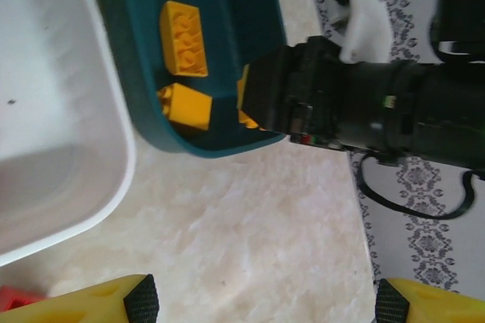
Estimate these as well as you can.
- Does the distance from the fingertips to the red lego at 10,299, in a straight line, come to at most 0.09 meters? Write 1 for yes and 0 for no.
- 0
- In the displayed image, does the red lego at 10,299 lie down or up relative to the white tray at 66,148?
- down
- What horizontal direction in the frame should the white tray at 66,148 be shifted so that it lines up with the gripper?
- right
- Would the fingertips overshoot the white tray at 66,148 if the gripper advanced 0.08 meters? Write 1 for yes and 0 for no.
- 0
